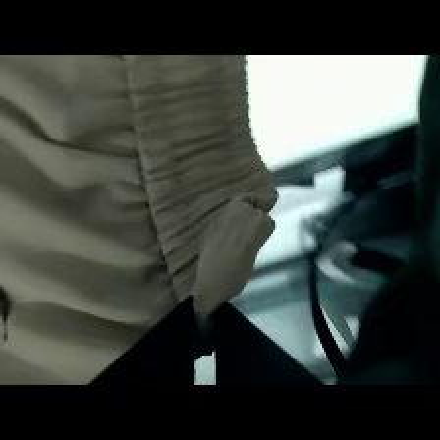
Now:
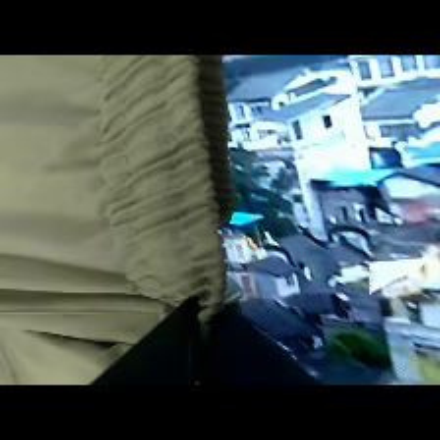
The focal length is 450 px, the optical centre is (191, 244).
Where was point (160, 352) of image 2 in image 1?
on the gripper
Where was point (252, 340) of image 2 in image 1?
on the gripper
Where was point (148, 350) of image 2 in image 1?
on the gripper
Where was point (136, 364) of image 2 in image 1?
on the gripper
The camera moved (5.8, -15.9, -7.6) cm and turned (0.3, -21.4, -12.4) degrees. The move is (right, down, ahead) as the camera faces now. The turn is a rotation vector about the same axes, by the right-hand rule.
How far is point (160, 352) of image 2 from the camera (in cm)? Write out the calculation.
Same point in image 1: it moves with the camera, so can't triangulate
Depth ≈ 11.7 cm
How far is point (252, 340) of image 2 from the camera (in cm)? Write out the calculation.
Same point in image 1: it moves with the camera, so can't triangulate
Depth ≈ 12.6 cm
